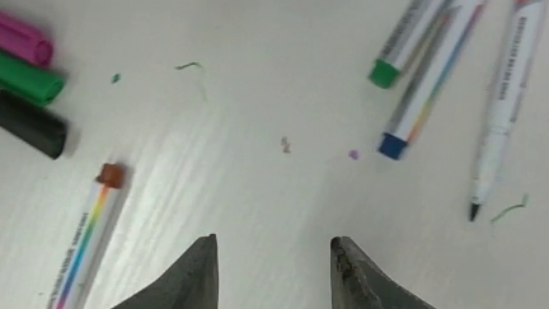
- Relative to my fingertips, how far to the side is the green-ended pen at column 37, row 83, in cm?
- That's 9.2 cm to the left.
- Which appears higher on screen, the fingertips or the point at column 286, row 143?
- In the photo, the point at column 286, row 143 appears higher than the fingertips.
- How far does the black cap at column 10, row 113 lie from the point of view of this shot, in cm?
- It's 21.4 cm away.
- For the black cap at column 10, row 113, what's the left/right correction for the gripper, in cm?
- Just about 10.3 cm to the left.
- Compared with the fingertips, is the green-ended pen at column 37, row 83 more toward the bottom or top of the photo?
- The green-ended pen at column 37, row 83 is closer to the top edge than the fingertips.
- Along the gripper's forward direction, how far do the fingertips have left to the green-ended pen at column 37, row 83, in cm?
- Roughly 8.4 cm ahead of the tips.
